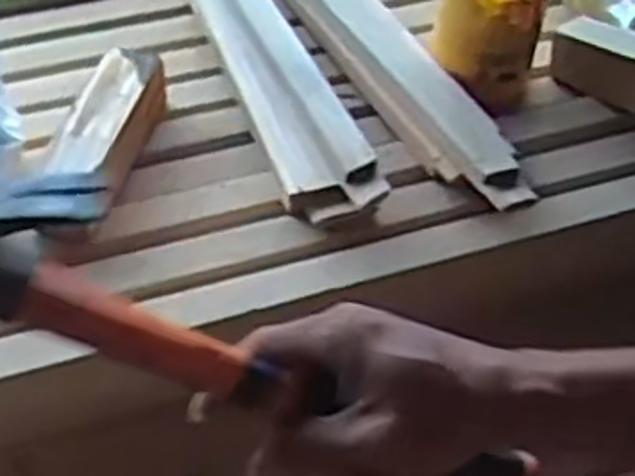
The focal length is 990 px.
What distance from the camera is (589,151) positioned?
0.853 meters

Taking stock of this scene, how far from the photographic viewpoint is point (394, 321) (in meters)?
0.468

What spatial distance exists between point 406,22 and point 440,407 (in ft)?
1.964

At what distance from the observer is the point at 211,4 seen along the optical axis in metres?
0.936

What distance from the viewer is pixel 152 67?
2.836 ft

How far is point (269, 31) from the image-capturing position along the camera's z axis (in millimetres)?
900

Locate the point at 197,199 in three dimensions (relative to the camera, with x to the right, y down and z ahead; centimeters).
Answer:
(-9.7, -3.1, 80.5)

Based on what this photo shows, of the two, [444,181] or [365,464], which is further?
[444,181]

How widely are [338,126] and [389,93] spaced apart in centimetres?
7.4

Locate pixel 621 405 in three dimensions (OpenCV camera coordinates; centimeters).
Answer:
(14.4, 7.9, 47.0)

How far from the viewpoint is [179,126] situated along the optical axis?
2.891ft

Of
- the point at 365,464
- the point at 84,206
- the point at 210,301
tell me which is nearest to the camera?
the point at 84,206

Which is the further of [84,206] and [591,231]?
[591,231]

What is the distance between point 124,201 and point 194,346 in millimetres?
390

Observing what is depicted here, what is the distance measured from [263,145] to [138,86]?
11.6cm

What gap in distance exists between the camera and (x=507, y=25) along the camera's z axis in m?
0.827

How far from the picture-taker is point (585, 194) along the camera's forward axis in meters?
0.821

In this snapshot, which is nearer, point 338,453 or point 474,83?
point 338,453

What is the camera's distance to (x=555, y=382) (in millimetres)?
463

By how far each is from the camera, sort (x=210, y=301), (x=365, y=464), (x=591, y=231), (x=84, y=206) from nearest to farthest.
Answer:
(x=84, y=206), (x=365, y=464), (x=210, y=301), (x=591, y=231)

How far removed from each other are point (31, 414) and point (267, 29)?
1.297 ft

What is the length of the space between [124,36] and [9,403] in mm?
383

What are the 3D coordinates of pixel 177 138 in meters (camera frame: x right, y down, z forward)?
(-0.122, -0.087, 0.871)
